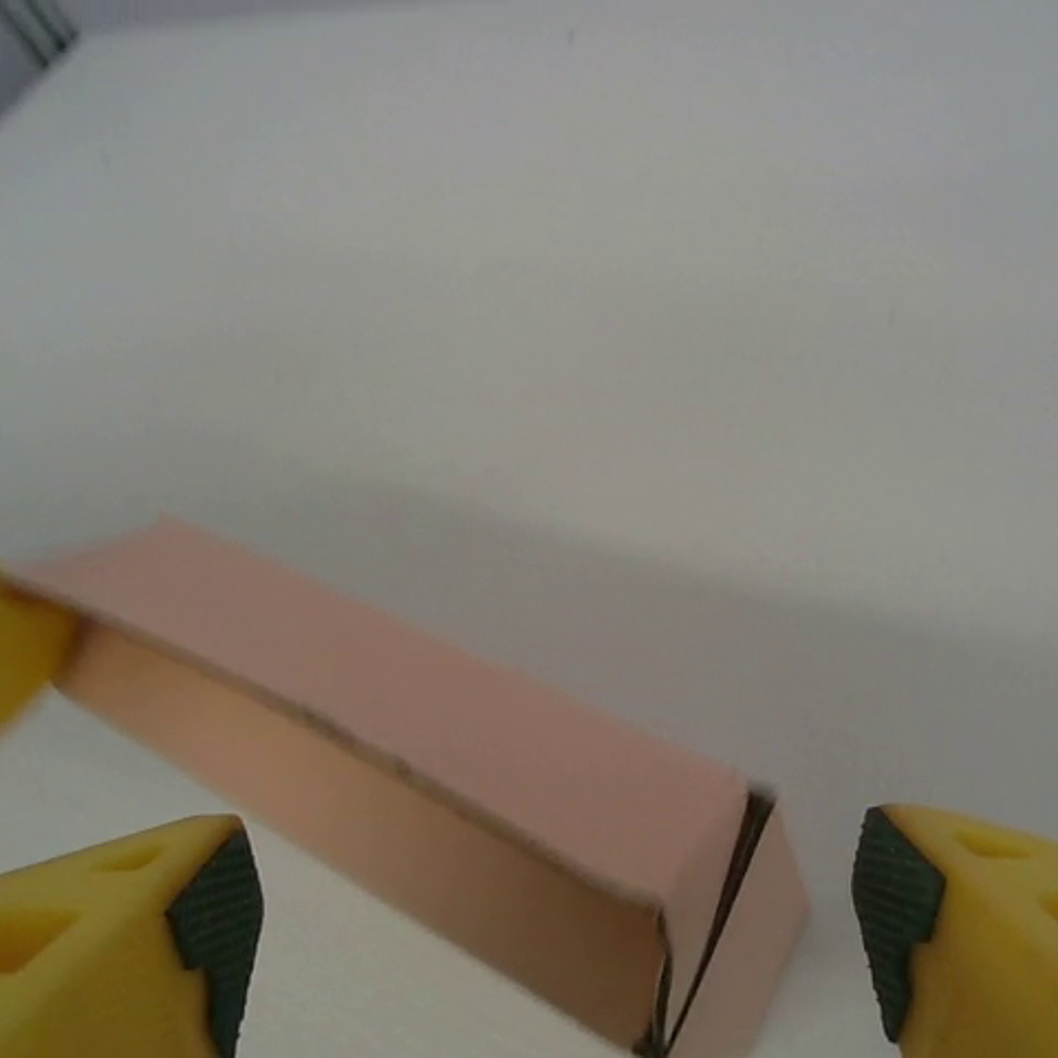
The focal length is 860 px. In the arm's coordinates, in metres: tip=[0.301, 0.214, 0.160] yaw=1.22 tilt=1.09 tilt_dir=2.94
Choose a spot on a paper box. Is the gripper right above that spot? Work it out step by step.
Paper box: at (613, 869)
Spot straight below the gripper: (626, 915)
Error right in the image ≈ -0.001 m
Error up in the image ≈ 0.007 m
Image right, in the arm's axes = (cos(yaw), sin(yaw)) = (cos(1.22), sin(1.22)) = (0.344, 0.939)
Image up, in the arm's axes = (-sin(yaw), cos(yaw)) = (-0.939, 0.344)
Move = error right × image right + error up × image up = -0.001 × (0.344, 0.939) + 0.007 × (-0.939, 0.344) = (-0.007, 0.001) m
New position = tip + move = (0.301, 0.214) + (-0.007, 0.001) = (0.294, 0.215) m
Distance to move = √((-0.007)² + 0.001²) = 0.007 m
Lined up (within 0.02 m)? 0.007 < 0.02, so yes
